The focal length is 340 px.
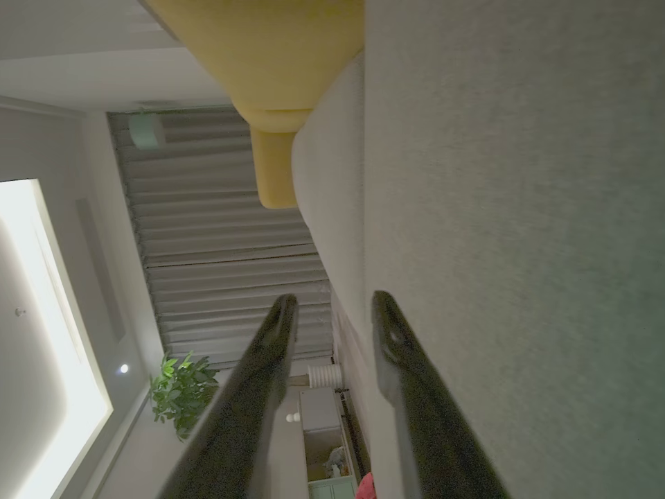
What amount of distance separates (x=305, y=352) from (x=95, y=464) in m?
2.401

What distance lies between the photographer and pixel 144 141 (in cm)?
297.3

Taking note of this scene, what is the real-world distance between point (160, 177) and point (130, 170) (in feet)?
0.980

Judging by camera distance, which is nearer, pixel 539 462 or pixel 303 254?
pixel 539 462

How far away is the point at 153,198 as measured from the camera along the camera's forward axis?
3.654 metres

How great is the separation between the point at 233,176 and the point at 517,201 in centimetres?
382.7

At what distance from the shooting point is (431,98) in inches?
7.90

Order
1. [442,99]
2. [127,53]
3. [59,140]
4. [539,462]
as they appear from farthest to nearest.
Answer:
[59,140] > [127,53] > [442,99] > [539,462]

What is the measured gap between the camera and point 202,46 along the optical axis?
650 mm

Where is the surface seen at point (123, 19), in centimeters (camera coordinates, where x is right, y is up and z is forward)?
(-93.3, 102.9, 155.8)

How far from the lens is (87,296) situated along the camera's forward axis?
317.9cm

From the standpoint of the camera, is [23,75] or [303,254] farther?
[303,254]

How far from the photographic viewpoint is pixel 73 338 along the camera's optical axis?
2827 millimetres

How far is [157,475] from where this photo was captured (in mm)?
2781

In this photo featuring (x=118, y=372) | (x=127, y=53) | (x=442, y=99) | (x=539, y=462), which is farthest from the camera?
(x=118, y=372)

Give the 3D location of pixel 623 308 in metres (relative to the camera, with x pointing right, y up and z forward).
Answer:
(0.087, -0.017, 0.100)

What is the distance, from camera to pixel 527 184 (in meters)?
0.133

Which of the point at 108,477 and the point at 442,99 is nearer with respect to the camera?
the point at 442,99

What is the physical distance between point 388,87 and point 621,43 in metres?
0.192

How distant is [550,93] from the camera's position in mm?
120

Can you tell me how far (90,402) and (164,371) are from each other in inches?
26.69

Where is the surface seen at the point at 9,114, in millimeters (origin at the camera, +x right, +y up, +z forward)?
(-2378, 1002, 2479)

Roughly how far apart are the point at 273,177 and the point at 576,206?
2.897 metres
